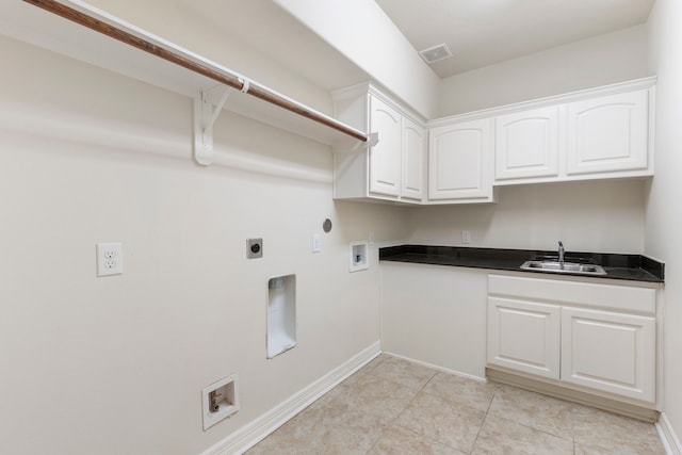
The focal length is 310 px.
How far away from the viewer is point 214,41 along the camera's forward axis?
1.54 metres

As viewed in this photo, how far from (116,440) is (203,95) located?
4.92ft

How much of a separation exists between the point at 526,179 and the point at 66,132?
2777mm

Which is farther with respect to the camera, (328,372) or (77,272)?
(328,372)

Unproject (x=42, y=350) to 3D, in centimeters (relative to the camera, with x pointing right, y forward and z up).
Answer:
(-102, 107, -42)

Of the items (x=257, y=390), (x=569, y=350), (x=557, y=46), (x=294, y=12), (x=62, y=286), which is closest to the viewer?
(x=62, y=286)

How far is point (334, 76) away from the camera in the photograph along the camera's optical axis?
2021 millimetres

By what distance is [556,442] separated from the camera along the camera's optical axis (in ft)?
5.69

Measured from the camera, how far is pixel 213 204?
155 centimetres

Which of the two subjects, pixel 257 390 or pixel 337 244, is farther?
pixel 337 244

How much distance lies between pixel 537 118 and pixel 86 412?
10.3 feet

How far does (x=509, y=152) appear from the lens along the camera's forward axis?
2502 millimetres

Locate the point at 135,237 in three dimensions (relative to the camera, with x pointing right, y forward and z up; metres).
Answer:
(-0.84, 1.28, -0.04)

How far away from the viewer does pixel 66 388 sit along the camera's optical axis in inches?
44.1

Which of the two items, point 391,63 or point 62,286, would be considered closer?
point 62,286

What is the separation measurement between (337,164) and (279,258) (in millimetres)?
840

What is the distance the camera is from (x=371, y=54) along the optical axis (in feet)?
6.62

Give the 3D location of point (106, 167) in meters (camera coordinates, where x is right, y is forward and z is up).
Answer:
(-0.90, 1.20, 0.23)

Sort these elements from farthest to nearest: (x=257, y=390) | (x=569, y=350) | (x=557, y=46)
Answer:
1. (x=557, y=46)
2. (x=569, y=350)
3. (x=257, y=390)

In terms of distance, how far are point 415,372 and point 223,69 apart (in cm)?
249

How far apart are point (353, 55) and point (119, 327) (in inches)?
71.3

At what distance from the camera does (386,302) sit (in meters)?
2.89

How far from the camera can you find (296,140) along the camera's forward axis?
6.62 feet
